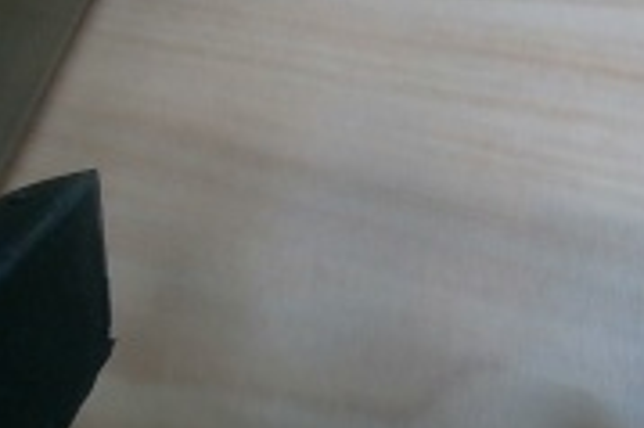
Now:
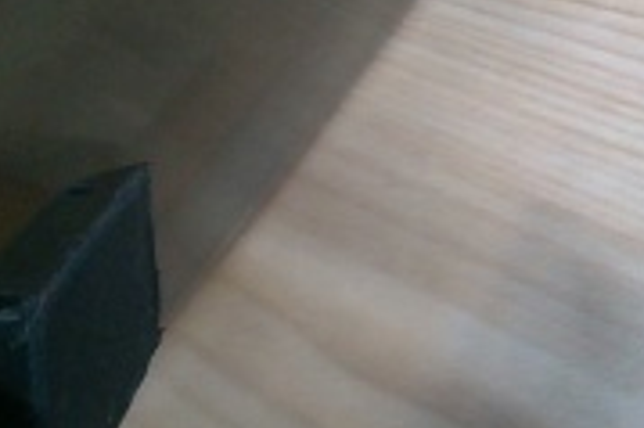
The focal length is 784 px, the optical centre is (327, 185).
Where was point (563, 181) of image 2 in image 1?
[128, 90]
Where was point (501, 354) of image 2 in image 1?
hidden
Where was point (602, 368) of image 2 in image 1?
[154, 256]
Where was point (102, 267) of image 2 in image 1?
on the gripper
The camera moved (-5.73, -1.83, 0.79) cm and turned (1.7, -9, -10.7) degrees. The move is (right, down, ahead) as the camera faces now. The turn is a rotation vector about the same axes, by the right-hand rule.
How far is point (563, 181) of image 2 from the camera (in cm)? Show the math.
Same point in image 1: (128, 90)
Lens distortion: small
Without the rotation = (128, 90) rotated by (-1.7, 9, 10.7) degrees = (273, 93)
Disparity in x = 273 - 563 = -290 px
Pixels from centre = 273 - 327 = -54 px
Depth = (focal length * move right - pixels from centre * move ahead) / disparity = (784 * (-5.73) - (-54) * 0.79) / (-290) = (-4492.32 - (-42.66)) / (-290) = -4449.66 / (-290) = 15.3 cm
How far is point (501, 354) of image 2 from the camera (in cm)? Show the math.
Same point in image 1: hidden, so can't triangulate
Depth by eye: about 13.4 cm
